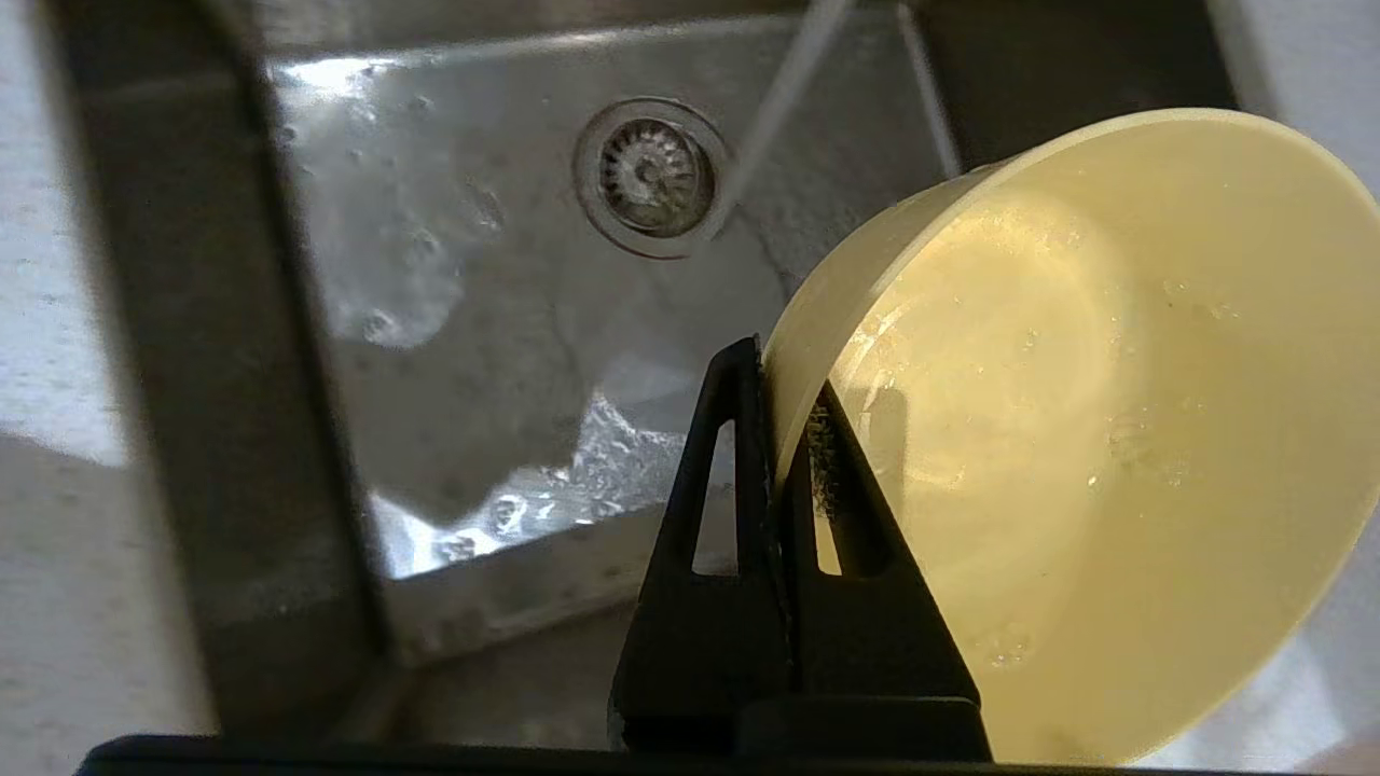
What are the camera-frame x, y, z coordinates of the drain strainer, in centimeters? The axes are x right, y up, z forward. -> -2.9, 17.6, 49.9
